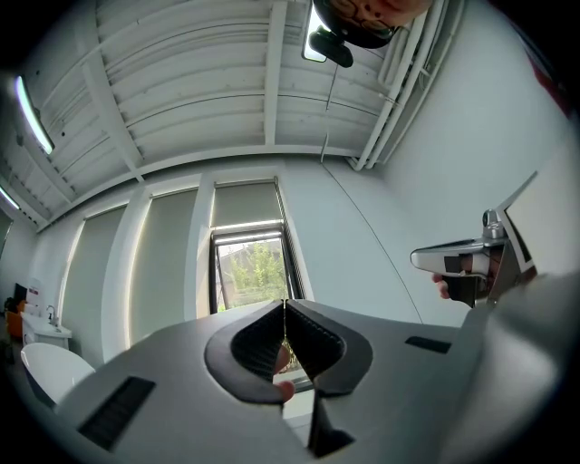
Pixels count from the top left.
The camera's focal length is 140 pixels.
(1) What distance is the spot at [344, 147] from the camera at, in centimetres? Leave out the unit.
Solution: 164.3
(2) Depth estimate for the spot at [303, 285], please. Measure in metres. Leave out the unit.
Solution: 1.065
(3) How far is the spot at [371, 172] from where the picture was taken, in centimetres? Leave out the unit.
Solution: 174.8
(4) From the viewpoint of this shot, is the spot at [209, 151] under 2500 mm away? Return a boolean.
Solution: true
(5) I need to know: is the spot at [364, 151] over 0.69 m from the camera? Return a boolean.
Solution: true
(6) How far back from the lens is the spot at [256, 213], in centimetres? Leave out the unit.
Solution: 136.9
